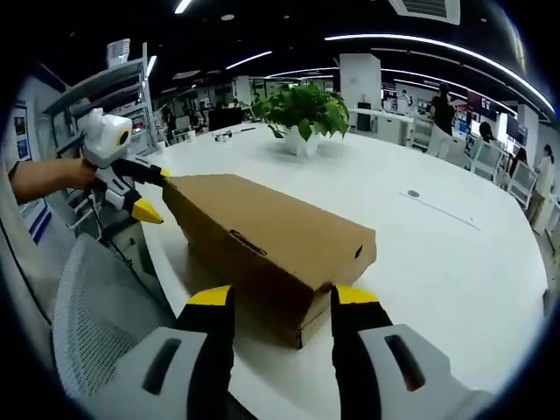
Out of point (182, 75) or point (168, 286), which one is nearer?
point (168, 286)

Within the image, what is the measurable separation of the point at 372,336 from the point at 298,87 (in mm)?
657

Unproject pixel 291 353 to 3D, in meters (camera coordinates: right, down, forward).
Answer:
(0.013, 0.178, 0.171)

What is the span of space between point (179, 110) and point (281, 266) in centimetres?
706.1

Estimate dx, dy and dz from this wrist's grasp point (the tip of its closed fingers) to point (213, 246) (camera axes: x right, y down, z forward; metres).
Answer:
(-0.074, -0.019, 0.033)

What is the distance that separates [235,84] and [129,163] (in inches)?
266.23

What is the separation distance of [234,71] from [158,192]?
673.1 cm

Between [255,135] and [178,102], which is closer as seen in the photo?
[255,135]

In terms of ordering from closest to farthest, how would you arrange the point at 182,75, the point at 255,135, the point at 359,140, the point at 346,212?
the point at 346,212, the point at 359,140, the point at 255,135, the point at 182,75

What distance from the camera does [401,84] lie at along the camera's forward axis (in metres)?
4.260

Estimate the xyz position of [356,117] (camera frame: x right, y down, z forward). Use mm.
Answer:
(2029, -2394, 4245)

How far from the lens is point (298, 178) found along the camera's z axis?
1.819 feet

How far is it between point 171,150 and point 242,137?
60.3cm

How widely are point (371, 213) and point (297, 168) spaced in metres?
0.311

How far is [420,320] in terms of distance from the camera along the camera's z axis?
167 millimetres

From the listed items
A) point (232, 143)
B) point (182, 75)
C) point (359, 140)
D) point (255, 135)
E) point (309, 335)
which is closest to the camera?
point (309, 335)

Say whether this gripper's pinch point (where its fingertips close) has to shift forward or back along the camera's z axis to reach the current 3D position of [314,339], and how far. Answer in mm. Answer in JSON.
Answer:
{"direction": "forward", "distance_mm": 56}

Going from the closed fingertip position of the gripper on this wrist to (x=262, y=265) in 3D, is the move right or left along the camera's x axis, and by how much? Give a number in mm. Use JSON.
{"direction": "left", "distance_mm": 24}

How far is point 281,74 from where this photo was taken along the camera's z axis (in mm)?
5372

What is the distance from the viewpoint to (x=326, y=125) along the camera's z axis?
0.615 m

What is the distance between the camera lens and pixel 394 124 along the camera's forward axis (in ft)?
7.766

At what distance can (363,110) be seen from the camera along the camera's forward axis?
2.986m

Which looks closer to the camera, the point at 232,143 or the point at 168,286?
the point at 168,286

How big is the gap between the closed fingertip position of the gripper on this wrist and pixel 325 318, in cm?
13.1

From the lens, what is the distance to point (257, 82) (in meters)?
5.442

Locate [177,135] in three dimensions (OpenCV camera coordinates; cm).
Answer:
(-300.5, -208.1, 446.0)

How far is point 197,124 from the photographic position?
5010mm
